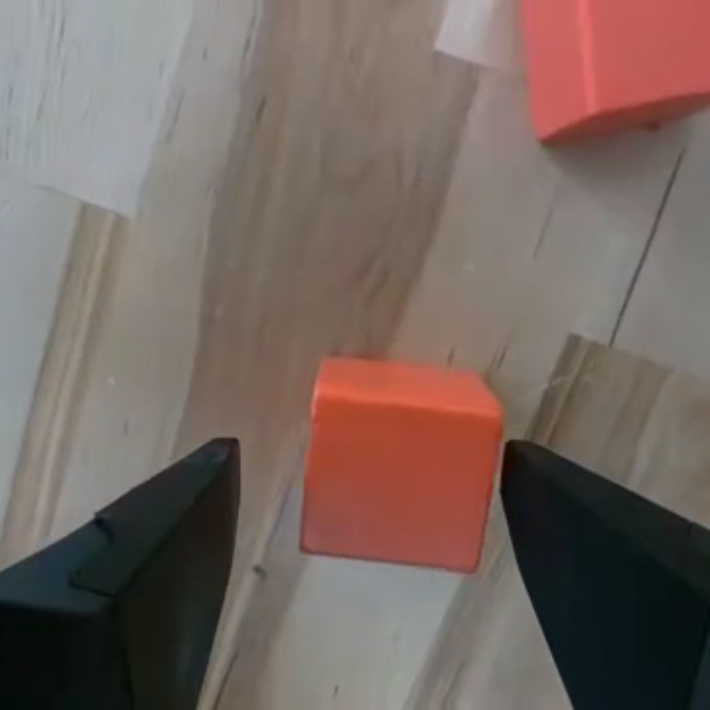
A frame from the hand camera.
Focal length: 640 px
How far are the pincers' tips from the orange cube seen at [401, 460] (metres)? 0.008 m
